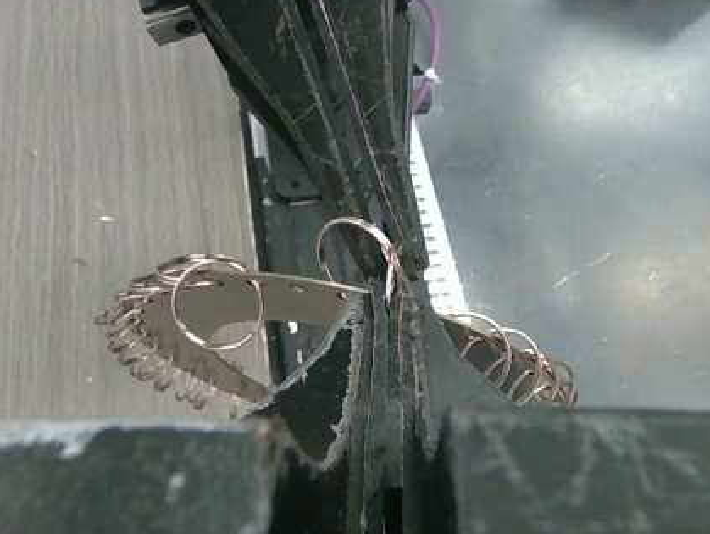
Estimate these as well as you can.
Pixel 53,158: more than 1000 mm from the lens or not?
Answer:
no
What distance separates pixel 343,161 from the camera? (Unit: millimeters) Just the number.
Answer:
145
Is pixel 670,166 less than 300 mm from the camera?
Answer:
no
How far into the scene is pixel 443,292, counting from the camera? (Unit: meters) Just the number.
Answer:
0.465
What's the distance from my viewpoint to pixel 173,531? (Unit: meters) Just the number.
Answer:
0.032
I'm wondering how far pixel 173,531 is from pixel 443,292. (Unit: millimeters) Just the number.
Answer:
439
